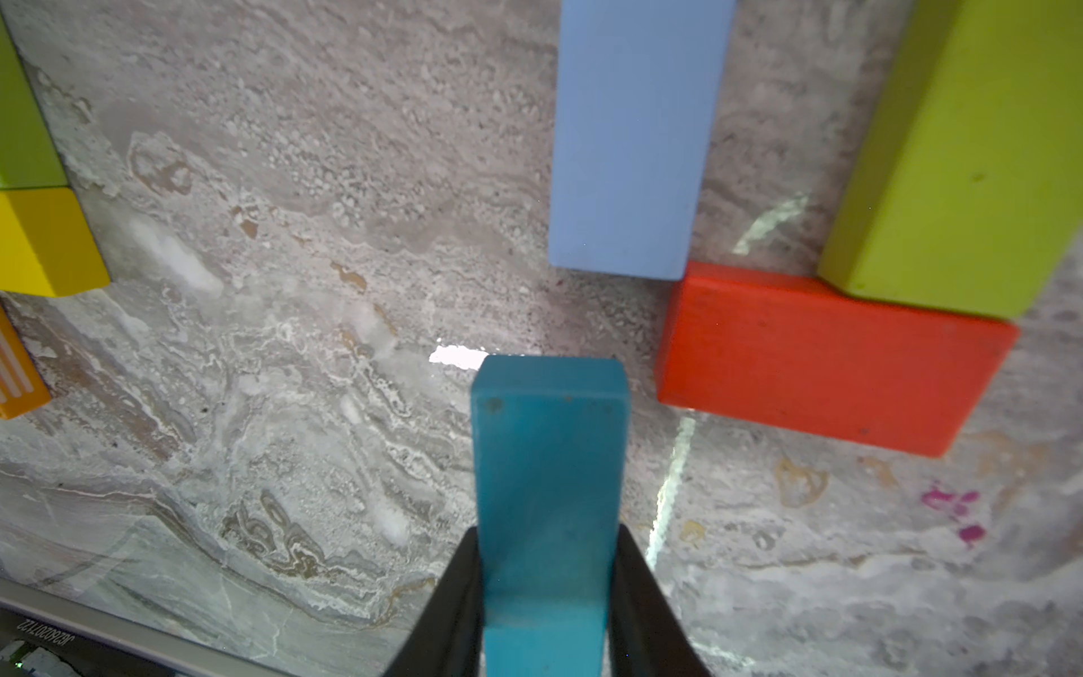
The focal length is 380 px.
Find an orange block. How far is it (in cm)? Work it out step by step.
Pixel: (784, 354)
Endpoints: (820, 434), (848, 297)
Apparent span = √((848 − 820)² + (434 − 297)²) = 140 px
Actual span ≈ 2.9 cm
Depth = focal length × actual span / apparent span = 380 × 2.9 / 140 = 7.9 cm
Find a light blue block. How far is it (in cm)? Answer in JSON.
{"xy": [547, 405], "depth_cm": 6.9}
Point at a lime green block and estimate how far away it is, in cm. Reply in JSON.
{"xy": [960, 212], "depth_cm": 6.4}
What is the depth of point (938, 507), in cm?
10.0
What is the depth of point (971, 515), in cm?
9.9
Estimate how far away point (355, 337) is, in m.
0.119
